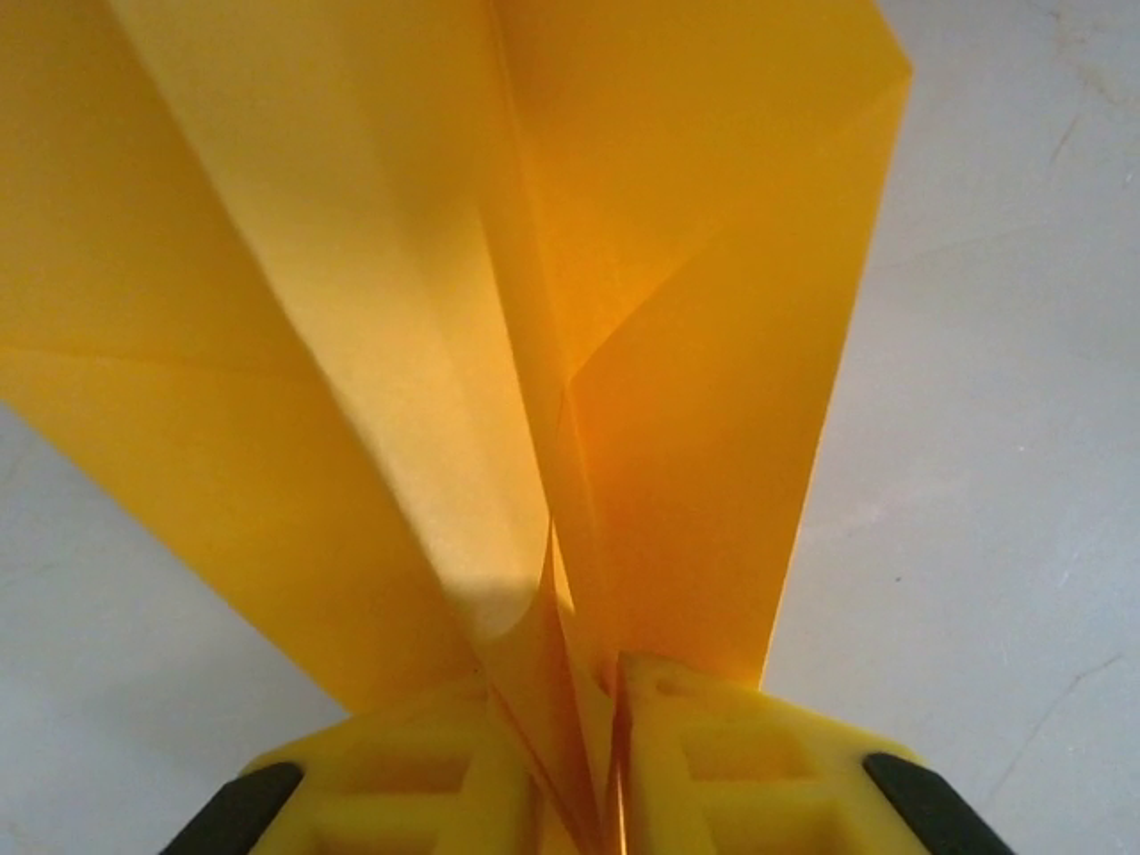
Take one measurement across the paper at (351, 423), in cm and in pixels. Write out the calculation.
True span ≈ 10.5 cm
Opposite edges: (34, 423), (820, 423)
Span in the image = 820 - 34 = 786 px
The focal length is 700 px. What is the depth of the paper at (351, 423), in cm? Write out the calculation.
Depth = focal length · true span / span in the image = 700 · 10.5 / 786 = 9.4 cm
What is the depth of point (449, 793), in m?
0.061
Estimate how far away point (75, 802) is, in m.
0.099
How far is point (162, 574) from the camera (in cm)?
9.4
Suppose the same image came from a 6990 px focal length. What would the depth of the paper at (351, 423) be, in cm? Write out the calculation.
Depth = focal length · true span / span in the image = 6990 · 10.5 / 786 = 93.4 cm
